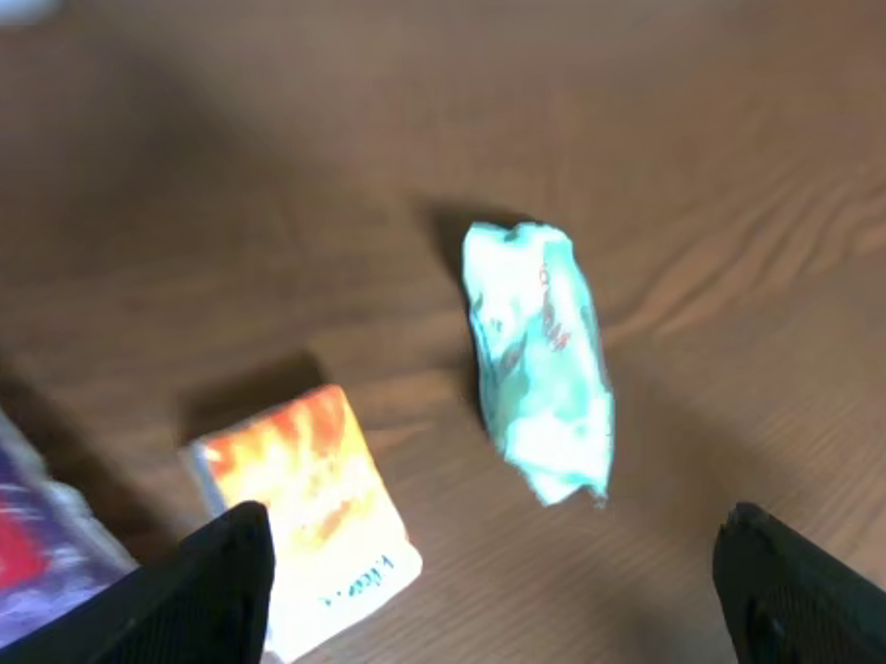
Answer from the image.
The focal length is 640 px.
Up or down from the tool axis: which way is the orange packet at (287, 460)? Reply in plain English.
In the tool frame, pointing straight at the orange packet at (287, 460) requires the gripper to move down.
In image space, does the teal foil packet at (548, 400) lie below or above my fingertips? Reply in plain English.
The teal foil packet at (548, 400) appears above the fingertips in the image.
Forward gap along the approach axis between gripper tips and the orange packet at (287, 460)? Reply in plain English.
Ignoring sideways offset, the orange packet at (287, 460) is ahead of the fingertips along the gripper's pointing direction by 9.0 centimeters.
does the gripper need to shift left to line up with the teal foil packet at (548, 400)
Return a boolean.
False
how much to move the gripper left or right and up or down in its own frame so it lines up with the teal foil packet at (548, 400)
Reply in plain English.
In gripper coordinates, pointing the fingers straight at the teal foil packet at (548, 400) calls for a shift of 2.2 centimeters to the right and 7.0 centimeters down.
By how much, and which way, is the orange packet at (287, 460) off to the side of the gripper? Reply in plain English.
The sideways correction needed to align the end effector with the orange packet at (287, 460) is 6.6 centimeters to the left.
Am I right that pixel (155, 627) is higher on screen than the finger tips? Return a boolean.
False.
